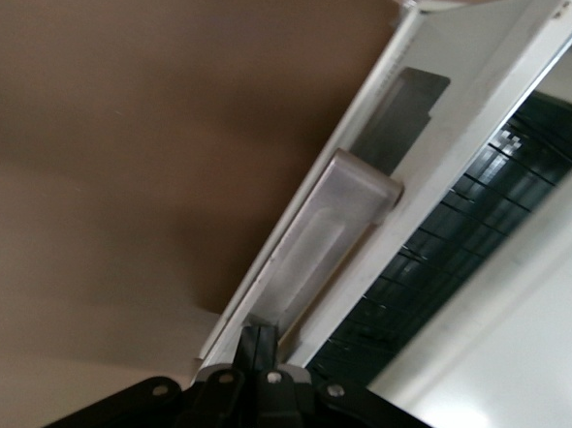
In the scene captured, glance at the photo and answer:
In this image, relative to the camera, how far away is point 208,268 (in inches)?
14.09

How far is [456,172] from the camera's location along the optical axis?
0.407 ft

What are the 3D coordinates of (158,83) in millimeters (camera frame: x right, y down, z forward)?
(-89, -91, 260)

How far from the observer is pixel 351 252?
146 millimetres

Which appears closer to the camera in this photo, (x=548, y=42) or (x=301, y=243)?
(x=548, y=42)

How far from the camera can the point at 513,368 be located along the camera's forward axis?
15.8 centimetres

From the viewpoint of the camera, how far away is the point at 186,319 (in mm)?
388

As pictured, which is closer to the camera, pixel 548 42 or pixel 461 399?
pixel 548 42

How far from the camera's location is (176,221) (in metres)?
0.323

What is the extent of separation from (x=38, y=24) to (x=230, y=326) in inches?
8.53

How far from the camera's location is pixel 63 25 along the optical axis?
0.756 feet

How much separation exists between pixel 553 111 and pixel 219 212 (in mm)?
244

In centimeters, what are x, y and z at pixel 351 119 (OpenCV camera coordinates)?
(4.9, -7.1, 28.1)

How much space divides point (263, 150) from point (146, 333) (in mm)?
232

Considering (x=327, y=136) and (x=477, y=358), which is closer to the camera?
(x=477, y=358)

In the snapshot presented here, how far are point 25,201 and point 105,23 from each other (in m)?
0.149

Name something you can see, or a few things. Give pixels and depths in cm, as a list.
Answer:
- brushed silver handle (327, 236): 14.7 cm
- oven door (438, 145): 12.9 cm

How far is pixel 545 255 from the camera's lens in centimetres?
12.6
